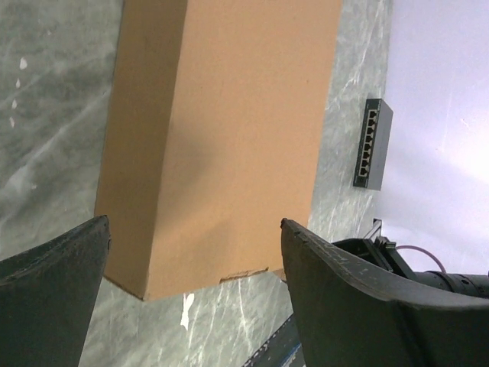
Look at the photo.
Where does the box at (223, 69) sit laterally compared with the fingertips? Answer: right by 0.6 inches
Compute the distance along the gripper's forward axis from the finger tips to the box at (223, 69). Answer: around 3.5 inches
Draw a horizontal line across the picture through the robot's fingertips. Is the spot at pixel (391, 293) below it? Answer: yes
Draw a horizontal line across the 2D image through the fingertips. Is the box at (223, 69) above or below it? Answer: above
